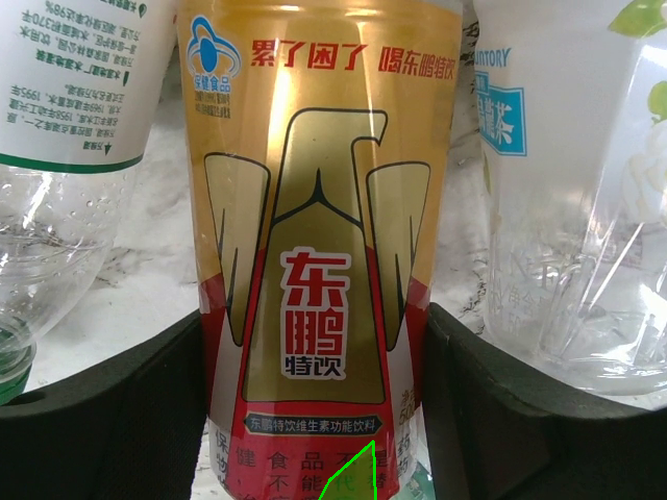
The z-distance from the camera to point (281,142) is 3.5 inches.
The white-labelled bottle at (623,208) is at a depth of 3.9 inches.
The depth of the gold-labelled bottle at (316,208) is 3.7 inches.
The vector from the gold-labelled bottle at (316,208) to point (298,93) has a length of 0.9 inches.
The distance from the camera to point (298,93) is 3.4 inches.
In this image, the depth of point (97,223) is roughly 6.4 inches.
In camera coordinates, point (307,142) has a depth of 3.5 inches.
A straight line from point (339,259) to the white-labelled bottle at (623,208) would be 2.5 inches long.
